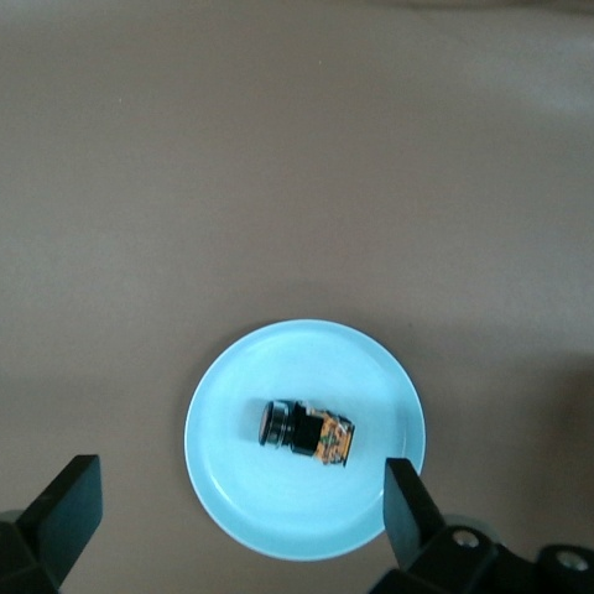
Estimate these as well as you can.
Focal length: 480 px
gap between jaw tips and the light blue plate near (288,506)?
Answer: Around 24.3 cm
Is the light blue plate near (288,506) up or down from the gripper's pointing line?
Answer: Down
